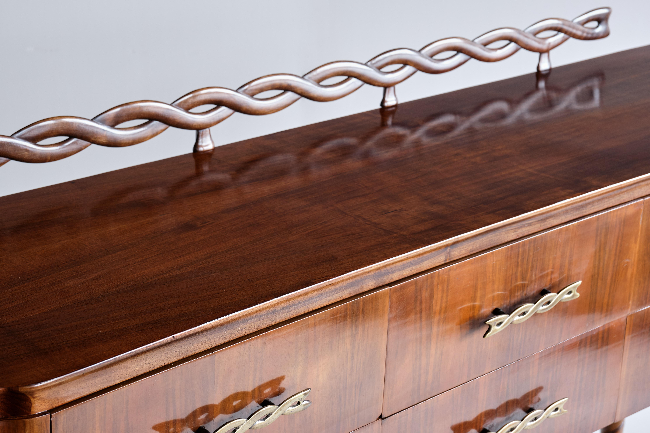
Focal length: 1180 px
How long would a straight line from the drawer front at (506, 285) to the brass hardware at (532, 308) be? 6 cm
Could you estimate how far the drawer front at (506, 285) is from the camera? 157 cm
